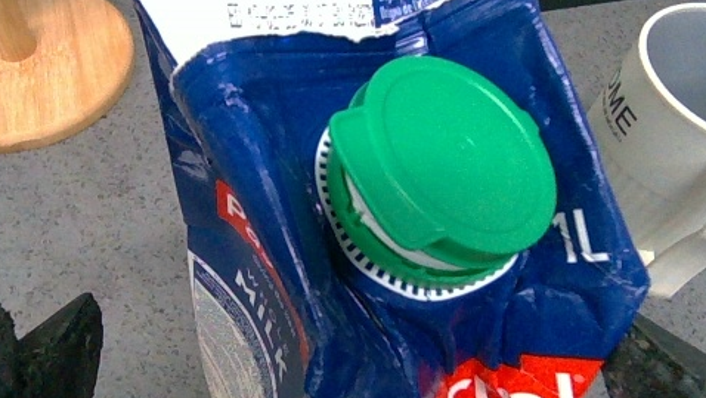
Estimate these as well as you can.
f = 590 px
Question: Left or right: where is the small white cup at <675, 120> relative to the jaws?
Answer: right

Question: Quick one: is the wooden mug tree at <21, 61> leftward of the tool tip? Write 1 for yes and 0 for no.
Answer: 1

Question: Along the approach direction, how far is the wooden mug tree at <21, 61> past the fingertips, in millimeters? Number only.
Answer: 252

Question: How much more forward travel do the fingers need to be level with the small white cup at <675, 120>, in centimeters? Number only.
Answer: 12.8

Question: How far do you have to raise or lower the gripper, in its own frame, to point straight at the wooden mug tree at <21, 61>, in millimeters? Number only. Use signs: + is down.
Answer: 27

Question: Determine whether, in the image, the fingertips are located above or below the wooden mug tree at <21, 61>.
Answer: below

